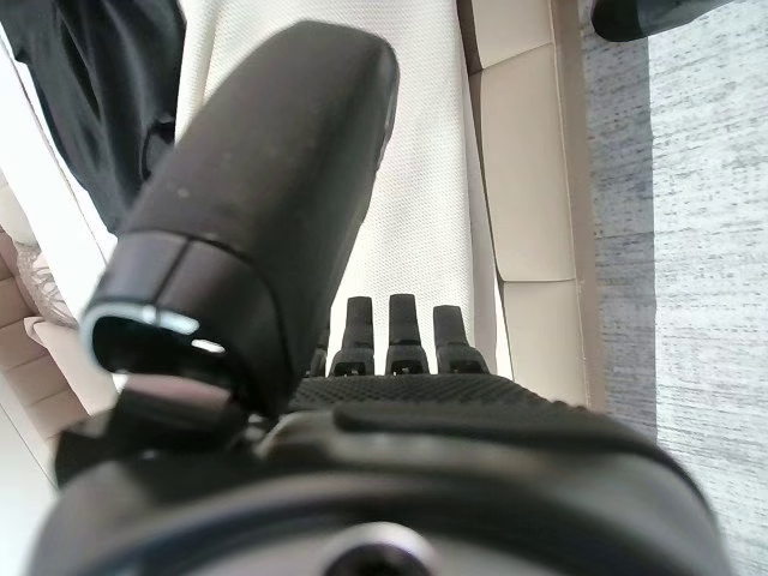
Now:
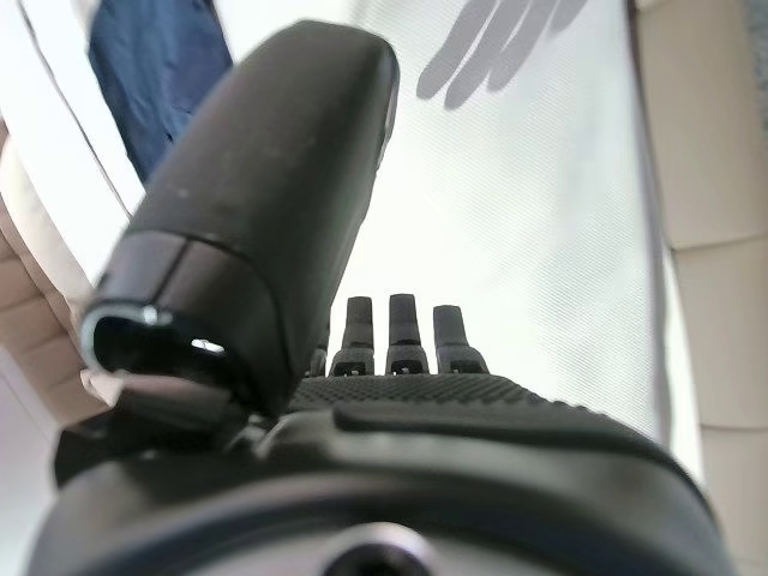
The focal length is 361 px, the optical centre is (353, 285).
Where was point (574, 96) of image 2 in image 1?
[396, 145]
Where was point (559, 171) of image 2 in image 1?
[380, 206]
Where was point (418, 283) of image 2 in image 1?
hidden
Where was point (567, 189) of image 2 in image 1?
[385, 222]
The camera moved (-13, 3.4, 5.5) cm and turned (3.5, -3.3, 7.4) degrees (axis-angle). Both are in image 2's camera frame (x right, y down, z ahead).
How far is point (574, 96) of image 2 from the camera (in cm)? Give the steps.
Match in image 1: (396, 145)
Lens distortion: small
With the camera's turn undone = (396, 145) rotated by (-3.5, 3.3, -7.4) degrees = (399, 163)
Parallax in x = 399 − 574 = -175 px
Pixels from centre = 399 − 353 = 46 px
Depth = (focal length × move right − pixels from centre × move ahead) ÷ parallax = (361 × (-13) − 46 × 5.5) ÷ (-175) = (-4693 − 253) ÷ (-175) = -4946 ÷ (-175) = 28.3 cm
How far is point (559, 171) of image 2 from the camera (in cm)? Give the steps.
Match in image 1: (380, 206)
Lens distortion: small
With the camera's turn undone = (380, 206) rotated by (-3.5, 3.3, -7.4) degrees = (392, 224)
Parallax in x = 392 − 559 = -167 px
Pixels from centre = 392 − 353 = 39 px
Depth = (focal length × move right − pixels from centre × move ahead) ÷ parallax = (361 × (-13) − 39 × 5.5) ÷ (-167) = (-4693 − 214.5) ÷ (-167) = -4907.5 ÷ (-167) = 29.4 cm
